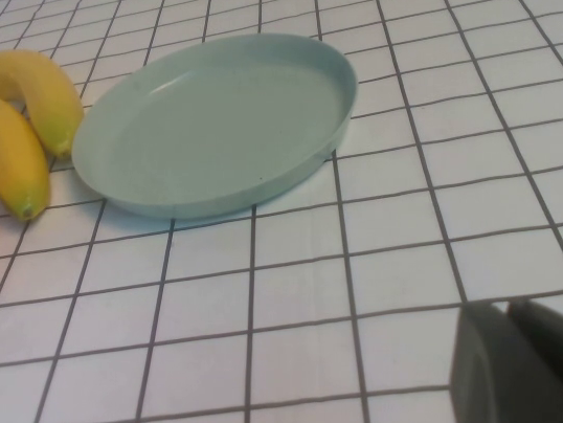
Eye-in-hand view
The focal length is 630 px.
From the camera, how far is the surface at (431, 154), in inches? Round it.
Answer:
around 15 in
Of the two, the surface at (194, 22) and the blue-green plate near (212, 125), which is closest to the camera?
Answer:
the blue-green plate near (212, 125)
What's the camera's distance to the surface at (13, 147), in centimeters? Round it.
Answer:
around 40 cm
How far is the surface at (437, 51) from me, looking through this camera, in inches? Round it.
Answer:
around 19 in
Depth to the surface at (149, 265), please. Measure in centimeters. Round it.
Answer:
around 35 cm
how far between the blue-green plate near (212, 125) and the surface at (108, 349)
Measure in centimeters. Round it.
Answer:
around 19 cm
